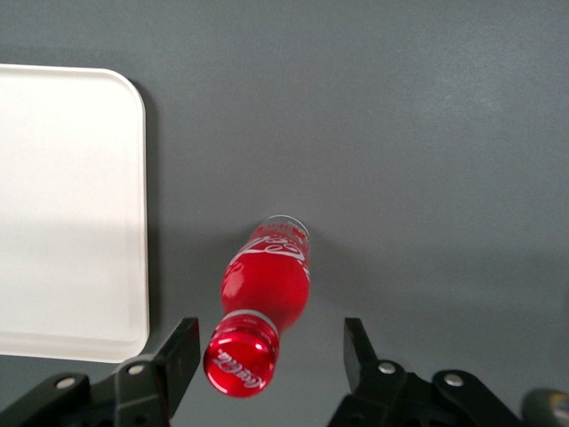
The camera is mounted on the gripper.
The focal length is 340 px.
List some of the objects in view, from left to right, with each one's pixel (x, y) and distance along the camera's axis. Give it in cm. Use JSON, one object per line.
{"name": "white plastic tray", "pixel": [74, 274], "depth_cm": 32.2}
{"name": "red coca-cola bottle", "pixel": [265, 287], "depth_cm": 17.4}

